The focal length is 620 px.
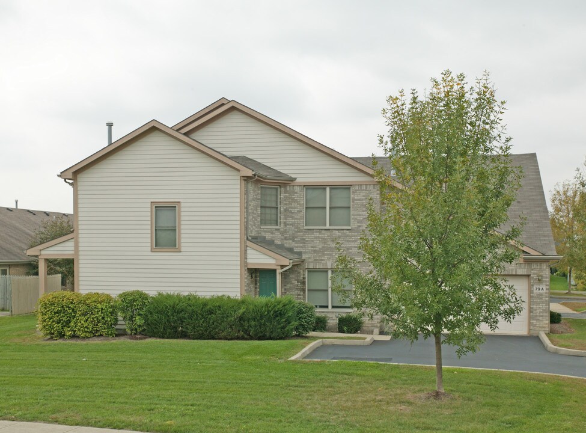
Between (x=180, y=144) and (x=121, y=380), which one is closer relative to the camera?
(x=121, y=380)

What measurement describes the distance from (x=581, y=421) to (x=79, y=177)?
1811 centimetres

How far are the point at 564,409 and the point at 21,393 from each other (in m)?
9.94

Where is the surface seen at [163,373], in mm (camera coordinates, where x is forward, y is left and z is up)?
(13680, 2844, -3443)

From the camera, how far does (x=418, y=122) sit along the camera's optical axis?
12.2 metres

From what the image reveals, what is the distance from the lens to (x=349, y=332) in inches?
864

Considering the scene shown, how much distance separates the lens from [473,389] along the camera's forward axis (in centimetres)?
1227

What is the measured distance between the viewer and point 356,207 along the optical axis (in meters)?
23.2

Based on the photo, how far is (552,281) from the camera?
63.9m

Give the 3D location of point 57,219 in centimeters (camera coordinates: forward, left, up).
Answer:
(3825, 1440, -20)

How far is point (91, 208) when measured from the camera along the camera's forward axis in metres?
22.3

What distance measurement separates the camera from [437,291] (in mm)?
10820

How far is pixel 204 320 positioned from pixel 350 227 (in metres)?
6.93

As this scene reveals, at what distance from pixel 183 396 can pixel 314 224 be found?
12.8 meters

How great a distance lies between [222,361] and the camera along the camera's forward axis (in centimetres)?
1514

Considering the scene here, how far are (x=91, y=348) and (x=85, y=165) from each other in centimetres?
755

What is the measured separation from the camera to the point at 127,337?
19.8 meters

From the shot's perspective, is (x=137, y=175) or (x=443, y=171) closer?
(x=443, y=171)

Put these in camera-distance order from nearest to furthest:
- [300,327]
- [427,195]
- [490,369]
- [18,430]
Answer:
[18,430], [427,195], [490,369], [300,327]

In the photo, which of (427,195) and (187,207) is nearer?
(427,195)

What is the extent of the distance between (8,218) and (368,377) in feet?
126

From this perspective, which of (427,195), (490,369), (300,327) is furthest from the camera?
(300,327)

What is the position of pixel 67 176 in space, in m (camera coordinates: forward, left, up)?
(22.38, 8.10, 1.43)
